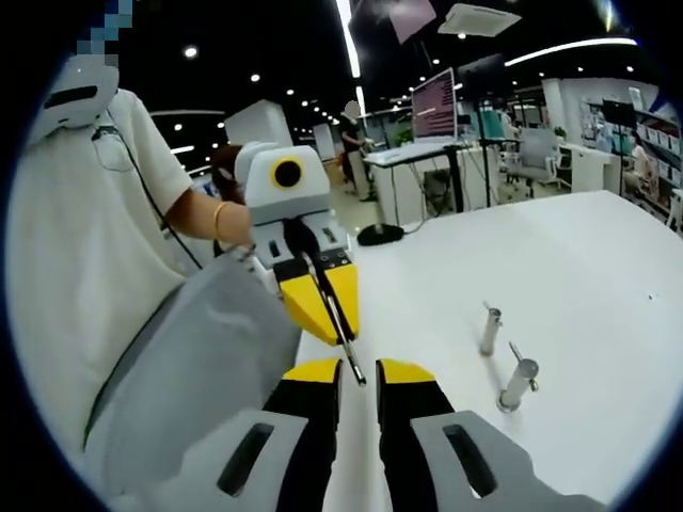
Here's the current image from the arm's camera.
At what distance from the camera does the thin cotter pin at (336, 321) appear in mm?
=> About 118 mm
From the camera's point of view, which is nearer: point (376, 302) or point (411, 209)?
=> Point (376, 302)
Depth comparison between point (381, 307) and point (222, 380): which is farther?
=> Point (381, 307)
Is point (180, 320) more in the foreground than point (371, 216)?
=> Yes
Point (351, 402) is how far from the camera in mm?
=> About 204 mm
